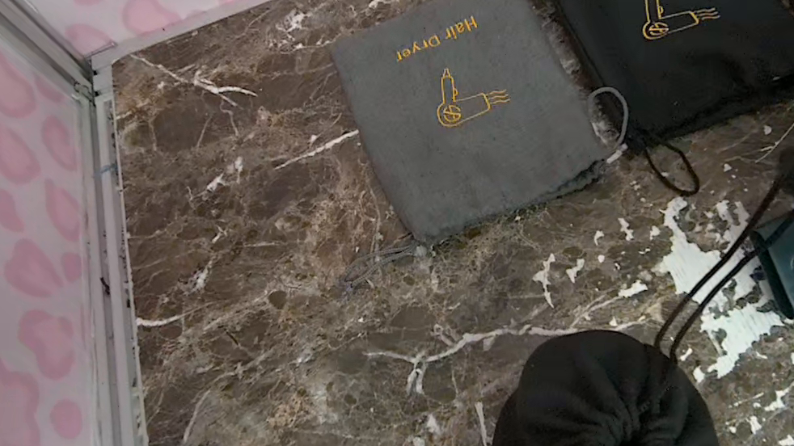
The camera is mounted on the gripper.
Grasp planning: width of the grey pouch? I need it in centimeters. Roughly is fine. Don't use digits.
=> Twenty centimetres.
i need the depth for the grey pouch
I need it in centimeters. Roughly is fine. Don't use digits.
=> Fifty-three centimetres.
